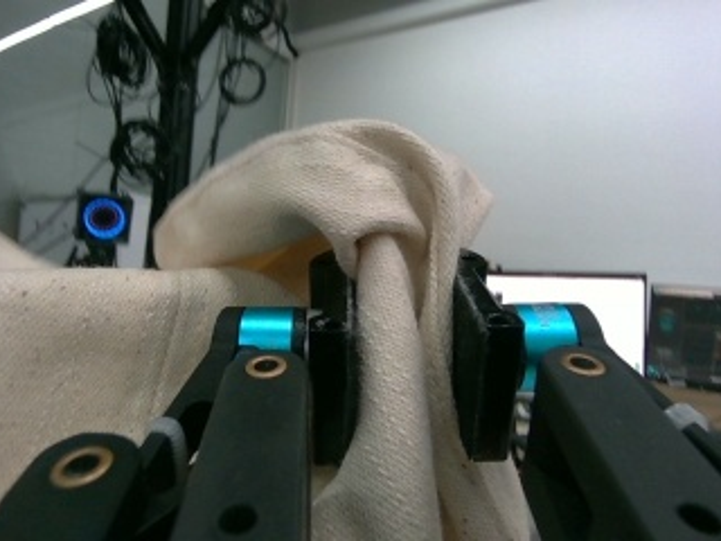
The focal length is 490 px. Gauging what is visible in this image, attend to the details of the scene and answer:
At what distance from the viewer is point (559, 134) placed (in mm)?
2543

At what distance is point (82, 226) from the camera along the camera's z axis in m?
1.111

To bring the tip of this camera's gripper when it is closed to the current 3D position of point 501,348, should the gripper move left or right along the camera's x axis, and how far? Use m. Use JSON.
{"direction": "right", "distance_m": 0.018}

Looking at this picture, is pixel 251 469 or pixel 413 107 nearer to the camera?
pixel 251 469

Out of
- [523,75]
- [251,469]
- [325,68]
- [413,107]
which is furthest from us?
[325,68]

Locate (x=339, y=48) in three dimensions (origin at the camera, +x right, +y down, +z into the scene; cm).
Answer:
(-14.3, -145.8, 320.3)

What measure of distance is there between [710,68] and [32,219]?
3.109 metres

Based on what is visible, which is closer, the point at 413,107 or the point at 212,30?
the point at 212,30

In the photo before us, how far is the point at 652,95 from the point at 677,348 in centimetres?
137.9

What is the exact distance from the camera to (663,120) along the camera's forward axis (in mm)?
2333

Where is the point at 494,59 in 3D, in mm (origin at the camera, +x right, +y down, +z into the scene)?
(737, -1162, 2719)

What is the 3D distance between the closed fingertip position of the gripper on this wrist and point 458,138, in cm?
283.8

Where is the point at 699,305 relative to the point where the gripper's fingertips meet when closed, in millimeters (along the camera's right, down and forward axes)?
(1052, 101, 1444)

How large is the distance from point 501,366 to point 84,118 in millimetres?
2651

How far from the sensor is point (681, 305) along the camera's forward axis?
1584 mm

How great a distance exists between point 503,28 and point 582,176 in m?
0.944

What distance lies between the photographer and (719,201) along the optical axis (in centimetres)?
221.6

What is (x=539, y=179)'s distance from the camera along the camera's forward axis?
8.458 ft

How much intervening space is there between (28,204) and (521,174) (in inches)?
93.73

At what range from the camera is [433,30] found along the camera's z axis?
2891 millimetres

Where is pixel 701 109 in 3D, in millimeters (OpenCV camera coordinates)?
(1549, -732, 2268)

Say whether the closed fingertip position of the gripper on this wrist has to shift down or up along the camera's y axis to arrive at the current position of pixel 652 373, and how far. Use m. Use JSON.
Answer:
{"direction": "down", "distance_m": 0.325}

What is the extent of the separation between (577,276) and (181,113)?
52.14 inches

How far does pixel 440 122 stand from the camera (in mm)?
2851

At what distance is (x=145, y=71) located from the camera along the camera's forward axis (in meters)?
1.345

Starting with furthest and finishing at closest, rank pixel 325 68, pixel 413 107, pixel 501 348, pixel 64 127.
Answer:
pixel 325 68, pixel 413 107, pixel 64 127, pixel 501 348
